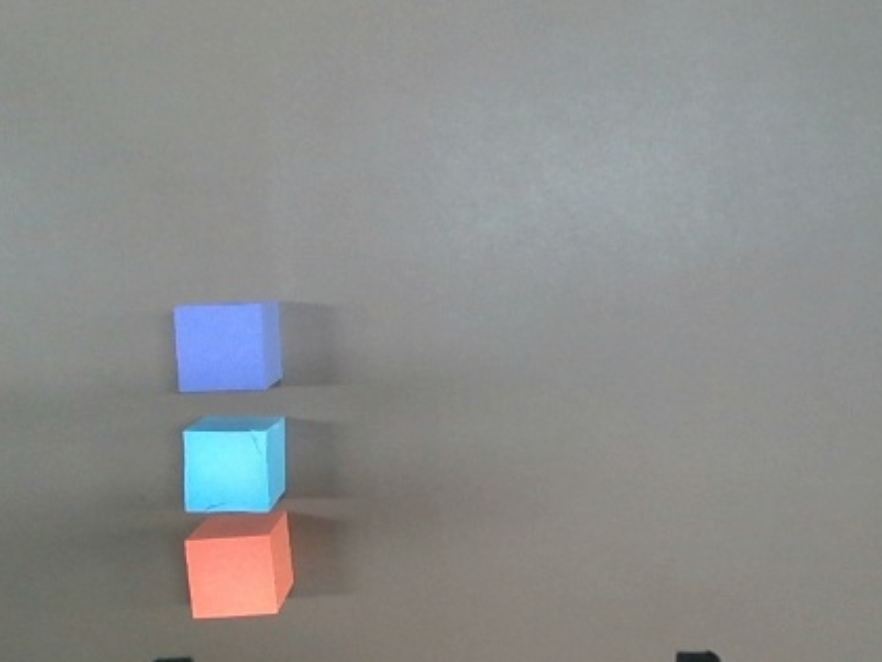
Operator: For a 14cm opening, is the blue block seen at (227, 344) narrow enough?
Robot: Yes
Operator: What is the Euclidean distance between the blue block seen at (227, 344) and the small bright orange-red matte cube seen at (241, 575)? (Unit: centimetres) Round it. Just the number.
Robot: 17
